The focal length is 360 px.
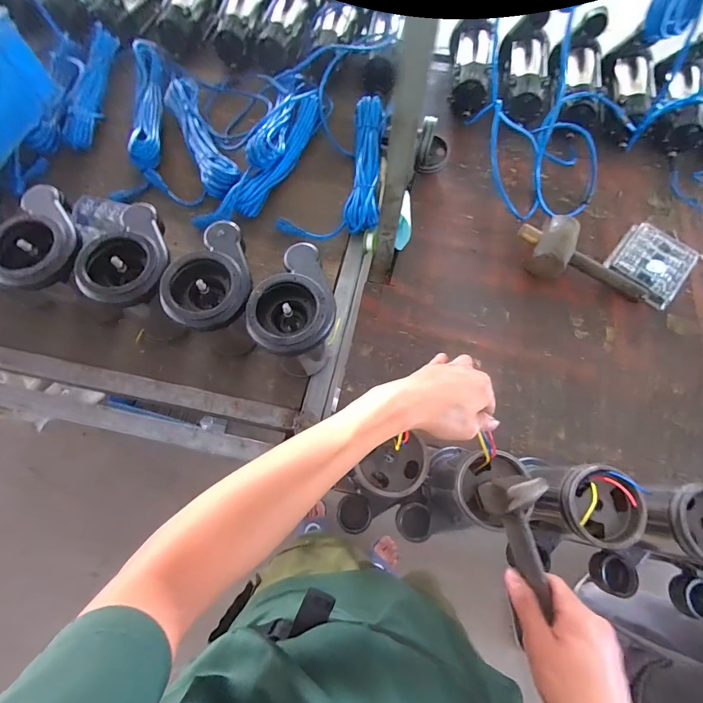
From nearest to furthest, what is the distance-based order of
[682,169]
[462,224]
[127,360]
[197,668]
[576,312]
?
[197,668], [127,360], [576,312], [462,224], [682,169]

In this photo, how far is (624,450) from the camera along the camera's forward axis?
64.1 cm

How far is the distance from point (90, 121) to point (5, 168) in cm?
22.7

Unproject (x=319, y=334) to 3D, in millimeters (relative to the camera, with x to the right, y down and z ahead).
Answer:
(-44, -23, 500)

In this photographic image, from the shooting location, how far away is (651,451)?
64.4 cm

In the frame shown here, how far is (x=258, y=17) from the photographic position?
3.123 feet

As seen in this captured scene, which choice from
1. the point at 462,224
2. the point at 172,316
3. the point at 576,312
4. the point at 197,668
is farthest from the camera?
the point at 462,224

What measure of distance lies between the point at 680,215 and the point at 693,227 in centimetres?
3.9

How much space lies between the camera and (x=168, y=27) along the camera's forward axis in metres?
0.97

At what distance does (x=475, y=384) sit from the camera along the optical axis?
355 millimetres

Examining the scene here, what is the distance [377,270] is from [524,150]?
52.4 cm

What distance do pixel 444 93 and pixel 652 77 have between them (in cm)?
51.2

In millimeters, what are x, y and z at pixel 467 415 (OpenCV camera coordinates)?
(110, 61, 347)

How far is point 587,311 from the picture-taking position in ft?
2.44

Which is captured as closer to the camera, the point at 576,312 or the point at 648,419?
the point at 648,419

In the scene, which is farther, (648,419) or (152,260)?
(648,419)

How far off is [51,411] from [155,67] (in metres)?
1.05

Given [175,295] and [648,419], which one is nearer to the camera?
[175,295]

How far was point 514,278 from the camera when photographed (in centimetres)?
76.2

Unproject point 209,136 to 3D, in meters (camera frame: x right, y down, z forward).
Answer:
(-0.328, -0.498, 0.843)

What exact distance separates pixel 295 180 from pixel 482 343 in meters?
0.57

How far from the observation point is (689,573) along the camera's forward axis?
1.803 feet

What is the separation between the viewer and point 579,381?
681 millimetres
